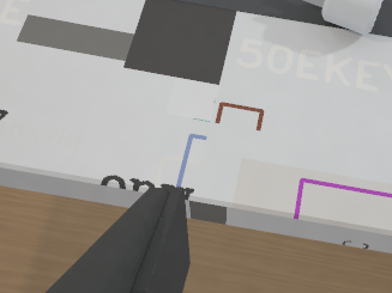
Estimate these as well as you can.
[request] What distance is the spot at pixel (x=322, y=121) from the camera at?
A: 32.7 centimetres B: 62.1 centimetres C: 17.2 centimetres
[reply] A
[request] Work out how far the spot at pixel (x=306, y=133) is from the camera's viewpoint.
A: 32.3 centimetres B: 15.2 centimetres C: 7.1 centimetres
[reply] A
[request] How far from the camera would you say the plug seen at (x=345, y=1) is?
A: 33.7 centimetres B: 154.8 centimetres C: 72.2 centimetres D: 332.1 centimetres
[reply] A
[request] Tell me the distance from the camera to the spot at pixel (x=310, y=89).
A: 66.9 centimetres B: 33.7 centimetres
[reply] B
[request] Can you tell how far the spot at pixel (x=336, y=153) is from the camera?
A: 31.7 centimetres B: 63.4 centimetres C: 44.8 centimetres D: 89.6 centimetres
[reply] A
